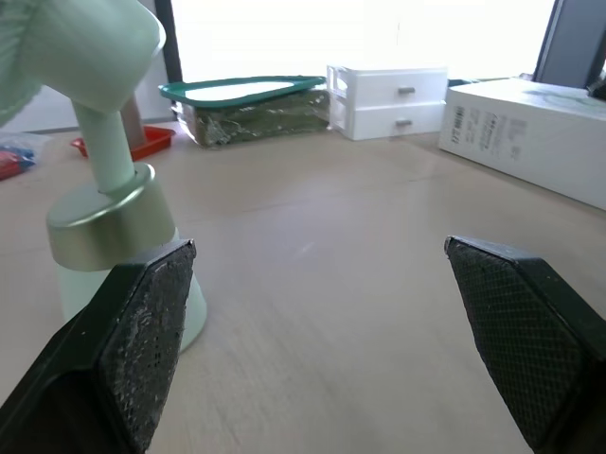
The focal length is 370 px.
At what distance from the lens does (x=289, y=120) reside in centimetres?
56.3

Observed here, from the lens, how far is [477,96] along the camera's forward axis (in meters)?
0.455

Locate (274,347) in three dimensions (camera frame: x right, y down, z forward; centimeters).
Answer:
(-1.8, 7.3, 21.9)

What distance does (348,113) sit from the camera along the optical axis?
0.551 meters

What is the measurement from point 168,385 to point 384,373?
153 millimetres

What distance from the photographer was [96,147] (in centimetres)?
17.0

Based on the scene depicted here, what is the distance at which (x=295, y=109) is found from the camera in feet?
1.839

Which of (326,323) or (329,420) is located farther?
(326,323)

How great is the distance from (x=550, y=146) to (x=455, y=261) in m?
0.389

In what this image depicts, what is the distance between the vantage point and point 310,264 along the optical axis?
293mm

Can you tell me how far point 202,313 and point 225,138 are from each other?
13.56 inches

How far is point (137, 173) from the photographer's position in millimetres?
192

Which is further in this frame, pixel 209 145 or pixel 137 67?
pixel 209 145

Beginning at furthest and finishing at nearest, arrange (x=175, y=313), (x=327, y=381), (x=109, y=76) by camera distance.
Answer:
(x=327, y=381), (x=109, y=76), (x=175, y=313)

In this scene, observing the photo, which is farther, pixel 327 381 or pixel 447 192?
pixel 447 192

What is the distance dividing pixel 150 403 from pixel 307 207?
1.026 feet

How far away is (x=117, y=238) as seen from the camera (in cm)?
17.9

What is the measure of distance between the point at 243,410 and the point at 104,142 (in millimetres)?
145

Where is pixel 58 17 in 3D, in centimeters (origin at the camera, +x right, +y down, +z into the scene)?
(-8.6, -7.2, 12.8)

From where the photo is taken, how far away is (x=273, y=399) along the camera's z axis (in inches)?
7.45

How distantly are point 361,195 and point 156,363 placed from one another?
13.62 inches

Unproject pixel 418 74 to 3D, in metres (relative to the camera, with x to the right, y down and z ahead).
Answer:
(0.172, -0.227, 0.557)

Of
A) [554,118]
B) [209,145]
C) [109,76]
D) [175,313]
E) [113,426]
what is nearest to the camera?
[113,426]
